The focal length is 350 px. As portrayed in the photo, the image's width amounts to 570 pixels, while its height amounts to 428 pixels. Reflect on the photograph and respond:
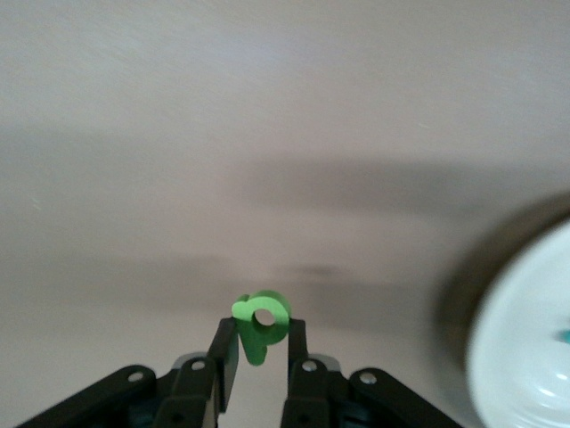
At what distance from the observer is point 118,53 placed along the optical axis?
0.634ft

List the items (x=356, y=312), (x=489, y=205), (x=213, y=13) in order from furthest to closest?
(x=356, y=312) → (x=489, y=205) → (x=213, y=13)

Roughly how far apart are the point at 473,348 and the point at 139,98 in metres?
0.250

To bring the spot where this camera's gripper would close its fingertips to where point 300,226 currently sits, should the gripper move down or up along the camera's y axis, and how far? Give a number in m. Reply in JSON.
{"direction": "up", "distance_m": 0.052}

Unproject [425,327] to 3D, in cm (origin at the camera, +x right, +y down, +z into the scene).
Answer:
(9.4, 7.6, 23.3)

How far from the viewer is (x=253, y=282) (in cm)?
22.9

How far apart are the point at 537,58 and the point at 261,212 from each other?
0.176 meters

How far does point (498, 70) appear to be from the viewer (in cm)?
18.8

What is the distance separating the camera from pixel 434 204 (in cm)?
21.0

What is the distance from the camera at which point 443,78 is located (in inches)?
7.50

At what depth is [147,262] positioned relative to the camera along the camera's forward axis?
0.228 metres

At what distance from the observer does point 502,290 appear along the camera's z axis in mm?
198

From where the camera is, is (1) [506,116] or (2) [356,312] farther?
(2) [356,312]

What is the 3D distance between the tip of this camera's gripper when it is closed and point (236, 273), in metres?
0.071

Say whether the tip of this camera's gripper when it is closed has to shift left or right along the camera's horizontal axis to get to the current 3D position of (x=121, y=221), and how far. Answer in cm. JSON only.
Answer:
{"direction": "left", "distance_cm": 9.6}

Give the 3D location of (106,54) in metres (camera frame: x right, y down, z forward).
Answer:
(-0.103, -0.091, 0.194)

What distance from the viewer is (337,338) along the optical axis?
0.781 ft

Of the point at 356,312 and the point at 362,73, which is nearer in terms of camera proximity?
the point at 362,73

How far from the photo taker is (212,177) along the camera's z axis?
0.211 m

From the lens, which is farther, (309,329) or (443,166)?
(309,329)

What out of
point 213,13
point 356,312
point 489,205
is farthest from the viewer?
point 356,312

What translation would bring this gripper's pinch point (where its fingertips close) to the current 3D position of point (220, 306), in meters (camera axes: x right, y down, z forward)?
(-0.035, 0.002, 0.071)

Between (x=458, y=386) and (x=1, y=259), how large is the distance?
329mm

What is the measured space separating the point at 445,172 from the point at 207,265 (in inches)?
6.27

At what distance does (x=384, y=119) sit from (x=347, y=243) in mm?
78

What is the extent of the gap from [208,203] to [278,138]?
0.059 m

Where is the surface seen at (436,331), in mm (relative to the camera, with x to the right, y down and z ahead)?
(102, 79, 233)
